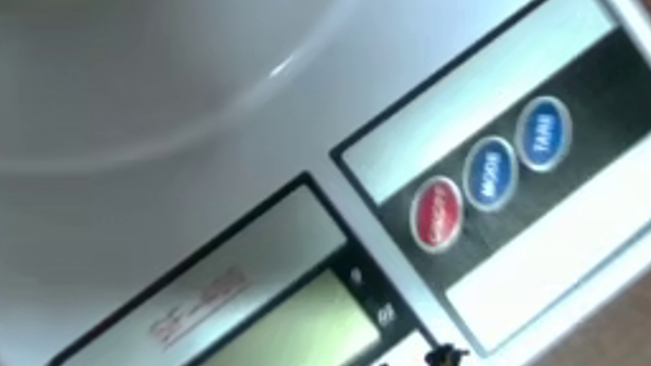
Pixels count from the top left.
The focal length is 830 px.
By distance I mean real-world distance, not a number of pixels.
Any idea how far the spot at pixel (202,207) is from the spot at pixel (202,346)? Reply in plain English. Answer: Roughly 1.1 inches in a straight line.
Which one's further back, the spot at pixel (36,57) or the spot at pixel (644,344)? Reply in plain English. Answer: The spot at pixel (644,344) is farther.
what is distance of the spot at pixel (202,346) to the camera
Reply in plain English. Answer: It's 6.9 inches away.
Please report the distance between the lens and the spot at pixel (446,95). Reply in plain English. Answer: The depth is 6.8 inches.
